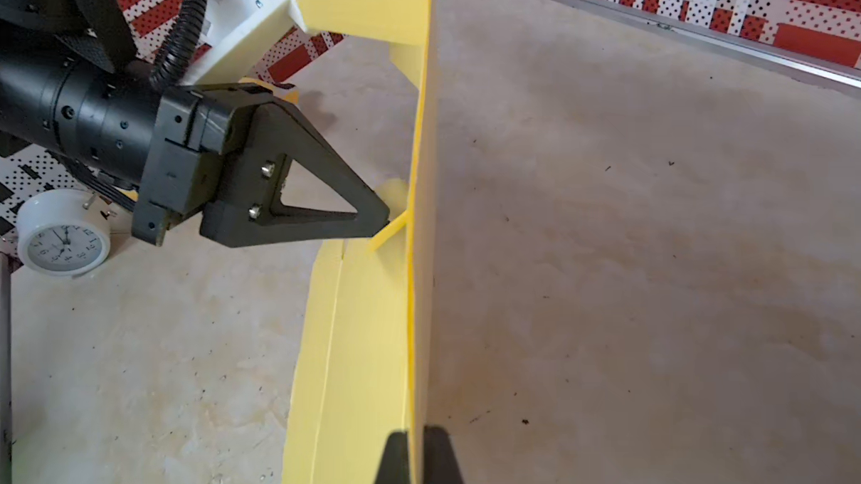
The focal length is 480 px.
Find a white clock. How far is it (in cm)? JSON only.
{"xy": [62, 244], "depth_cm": 51.6}
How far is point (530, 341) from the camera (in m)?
0.338
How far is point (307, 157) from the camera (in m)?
0.230
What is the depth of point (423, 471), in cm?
8.0
